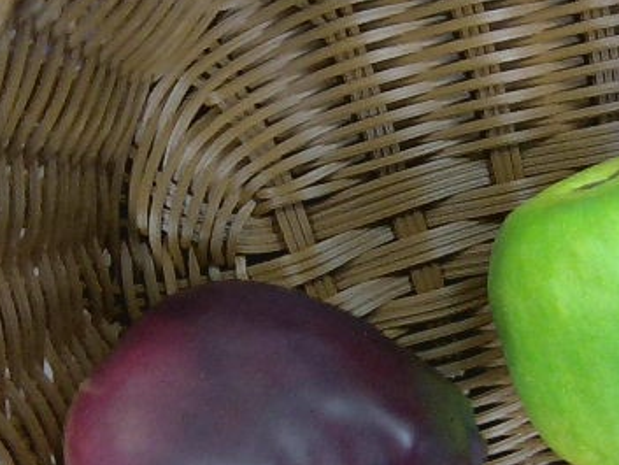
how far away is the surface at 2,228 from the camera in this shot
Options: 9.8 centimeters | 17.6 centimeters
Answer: 17.6 centimeters
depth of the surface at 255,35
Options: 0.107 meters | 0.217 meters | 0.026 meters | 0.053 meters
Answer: 0.217 meters
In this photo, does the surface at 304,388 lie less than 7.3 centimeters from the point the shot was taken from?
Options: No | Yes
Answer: No
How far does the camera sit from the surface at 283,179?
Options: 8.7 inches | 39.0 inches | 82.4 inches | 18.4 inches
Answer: 8.7 inches
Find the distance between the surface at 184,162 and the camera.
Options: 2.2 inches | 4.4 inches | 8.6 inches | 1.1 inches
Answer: 8.6 inches
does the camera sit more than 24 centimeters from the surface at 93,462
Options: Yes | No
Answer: No
